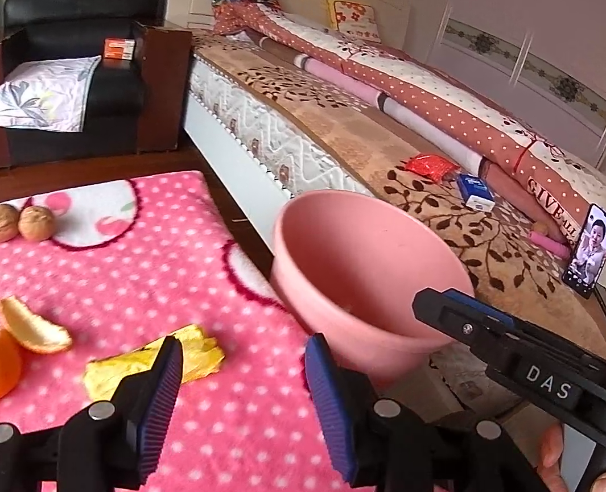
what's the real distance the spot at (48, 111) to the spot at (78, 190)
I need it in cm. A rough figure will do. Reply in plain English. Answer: The spot at (48, 111) and the spot at (78, 190) sit about 100 centimetres from each other.
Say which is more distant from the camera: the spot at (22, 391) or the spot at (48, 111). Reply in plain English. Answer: Between the spot at (22, 391) and the spot at (48, 111), the one lying at greater depth is the spot at (48, 111).
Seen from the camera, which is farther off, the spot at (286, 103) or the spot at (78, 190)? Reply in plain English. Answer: Of the spot at (286, 103) and the spot at (78, 190), the one farther from the camera is the spot at (286, 103).
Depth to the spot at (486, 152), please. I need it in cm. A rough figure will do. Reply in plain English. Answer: Looking through the camera, the spot at (486, 152) is about 63 centimetres away.
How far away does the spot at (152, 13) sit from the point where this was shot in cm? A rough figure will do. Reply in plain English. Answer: From the viewpoint of this photo, the spot at (152, 13) is 137 centimetres away.
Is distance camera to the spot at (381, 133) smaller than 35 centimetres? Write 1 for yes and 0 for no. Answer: 0
